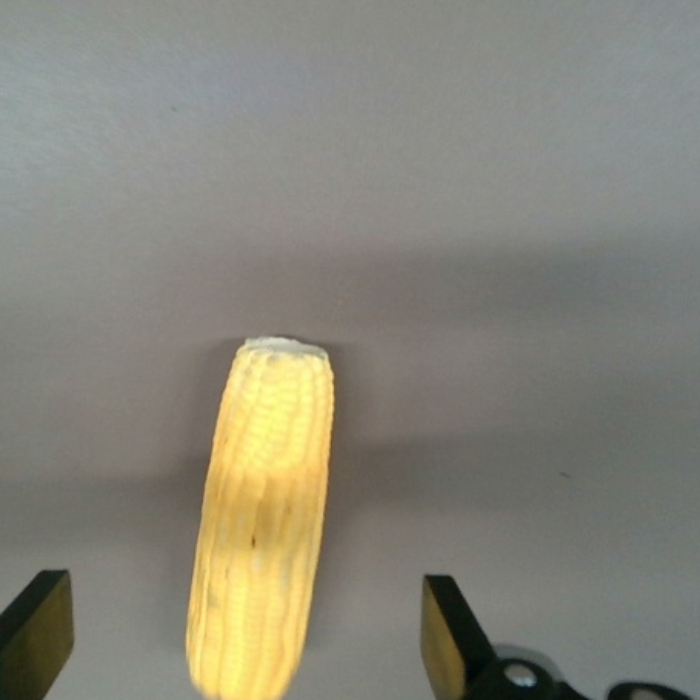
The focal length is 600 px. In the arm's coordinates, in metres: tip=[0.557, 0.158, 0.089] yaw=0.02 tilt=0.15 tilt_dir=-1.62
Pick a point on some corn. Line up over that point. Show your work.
Corn: at (259, 545)
Where the gripper would land: (261, 503)
Error right in the image ≈ 0.000 m
Error up in the image ≈ -0.016 m
Image right, in the arm's axes = (cos(yaw), sin(yaw)) = (cos(0.02), sin(0.02)) = (1.000, 0.020)
Image up, in the arm's axes = (-sin(yaw), cos(yaw)) = (-0.020, 1.000)
Move = error right * image right + error up * image up = 0.000 * (1.000, 0.020) + (-0.016) * (-0.020, 1.000) = (0.000, -0.016) m
Target = tip + move = (0.557, 0.158) + (0.000, -0.016) = (0.557, 0.142) m
Distance to move = sqrt(0.000^2 + (-0.016)^2) = 0.016 m
Lined up already (within 0.02 m)? 0.016 < 0.02, so yes
